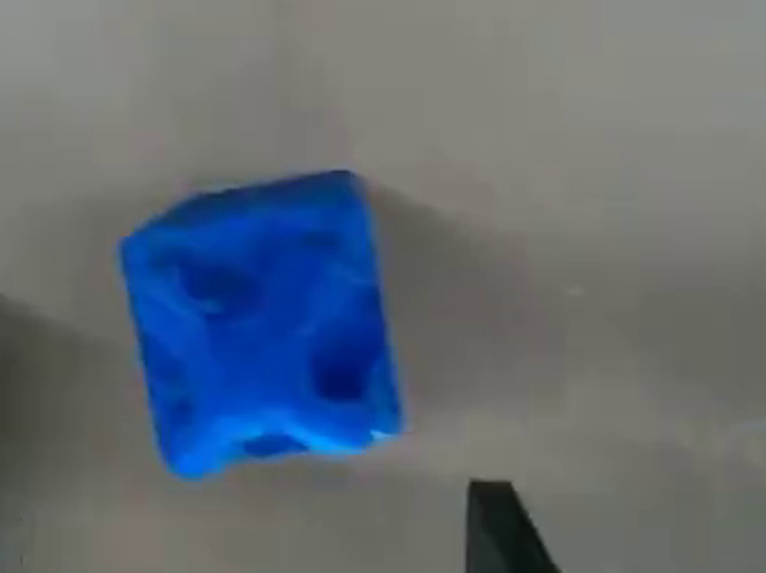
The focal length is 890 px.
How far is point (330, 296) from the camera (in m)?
0.147
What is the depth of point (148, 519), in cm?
23.6
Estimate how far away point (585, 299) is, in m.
0.220
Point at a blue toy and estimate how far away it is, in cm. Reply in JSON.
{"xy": [253, 280], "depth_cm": 14.9}
